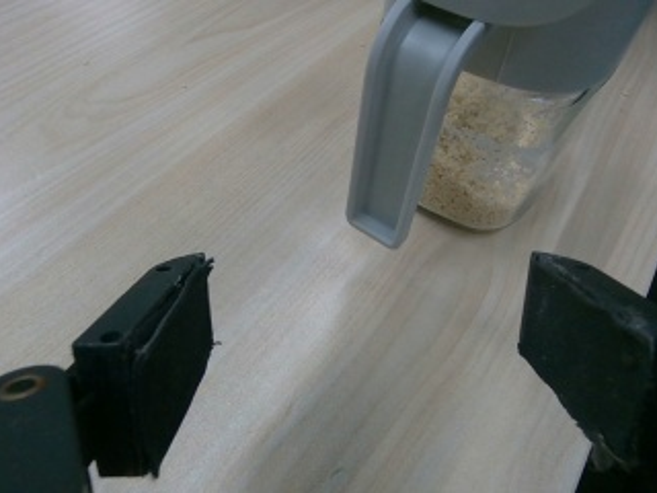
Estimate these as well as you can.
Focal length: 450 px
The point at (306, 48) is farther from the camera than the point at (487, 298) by 9.3 cm.
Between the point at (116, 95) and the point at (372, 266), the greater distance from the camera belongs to the point at (116, 95).
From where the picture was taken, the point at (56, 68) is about 24.1 cm away.
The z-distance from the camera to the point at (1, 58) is 24.5 cm.
